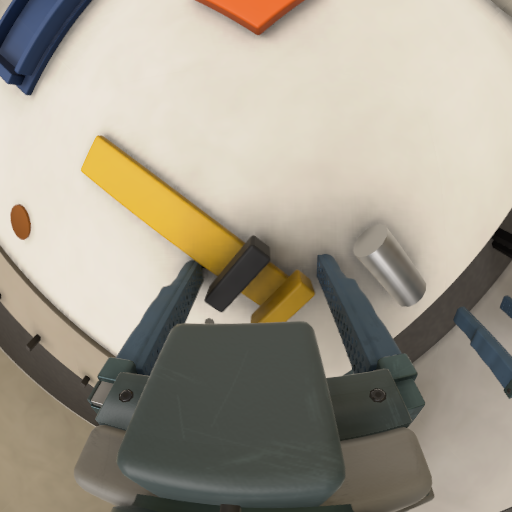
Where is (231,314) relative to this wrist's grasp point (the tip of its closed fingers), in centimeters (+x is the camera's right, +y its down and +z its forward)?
(-2.1, 3.7, 1.6)

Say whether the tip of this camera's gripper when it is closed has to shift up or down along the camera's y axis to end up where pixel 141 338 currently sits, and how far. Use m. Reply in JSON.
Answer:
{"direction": "down", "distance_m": 0.026}

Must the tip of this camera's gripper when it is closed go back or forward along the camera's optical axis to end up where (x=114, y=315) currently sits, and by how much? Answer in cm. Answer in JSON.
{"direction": "forward", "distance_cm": 2.3}

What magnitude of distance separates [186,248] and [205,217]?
0.025 metres

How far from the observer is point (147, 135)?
0.134 metres

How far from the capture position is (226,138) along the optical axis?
0.444 ft

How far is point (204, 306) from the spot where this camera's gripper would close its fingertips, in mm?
54

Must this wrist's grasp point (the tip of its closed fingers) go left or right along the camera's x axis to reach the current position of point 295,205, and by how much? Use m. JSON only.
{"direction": "right", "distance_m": 0.023}

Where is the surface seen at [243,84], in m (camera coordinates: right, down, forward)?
(-0.008, -0.104, 0.121)

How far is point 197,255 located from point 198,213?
0.093ft

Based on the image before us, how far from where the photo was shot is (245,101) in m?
0.126

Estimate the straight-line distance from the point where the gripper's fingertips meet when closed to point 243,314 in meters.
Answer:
0.042

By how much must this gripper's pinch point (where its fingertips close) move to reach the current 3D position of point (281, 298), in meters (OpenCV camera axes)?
(0.014, 0.018, -0.020)

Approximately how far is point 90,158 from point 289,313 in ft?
0.565

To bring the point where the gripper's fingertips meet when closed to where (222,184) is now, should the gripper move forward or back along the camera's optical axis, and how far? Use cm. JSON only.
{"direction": "back", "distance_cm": 2.2}

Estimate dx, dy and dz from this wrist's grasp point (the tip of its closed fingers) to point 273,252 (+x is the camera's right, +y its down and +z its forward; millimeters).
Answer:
(10, -11, -5)

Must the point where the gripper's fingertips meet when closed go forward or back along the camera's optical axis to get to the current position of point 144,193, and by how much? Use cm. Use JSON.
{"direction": "back", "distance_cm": 2.7}

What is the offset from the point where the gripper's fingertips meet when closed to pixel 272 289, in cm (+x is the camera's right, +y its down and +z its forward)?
(0.9, 1.5, -0.3)

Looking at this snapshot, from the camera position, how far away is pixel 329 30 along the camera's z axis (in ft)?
0.336

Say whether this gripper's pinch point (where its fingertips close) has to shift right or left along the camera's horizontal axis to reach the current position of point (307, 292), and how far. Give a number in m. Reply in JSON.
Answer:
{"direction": "right", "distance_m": 0.029}
